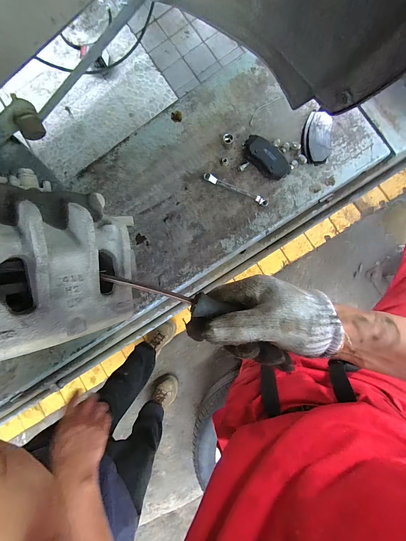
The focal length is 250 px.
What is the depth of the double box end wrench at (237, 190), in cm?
70.8
